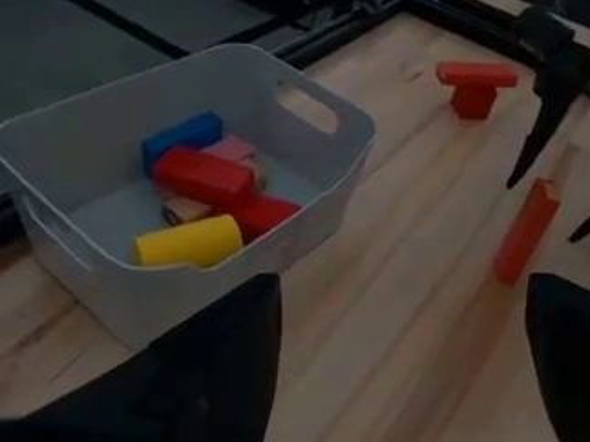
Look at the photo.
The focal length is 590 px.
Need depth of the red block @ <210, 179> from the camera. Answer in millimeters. 385 mm
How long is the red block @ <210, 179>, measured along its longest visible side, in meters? 0.068 m
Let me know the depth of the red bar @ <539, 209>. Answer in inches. 14.8 in
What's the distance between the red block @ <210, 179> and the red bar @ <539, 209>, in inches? 8.4 in
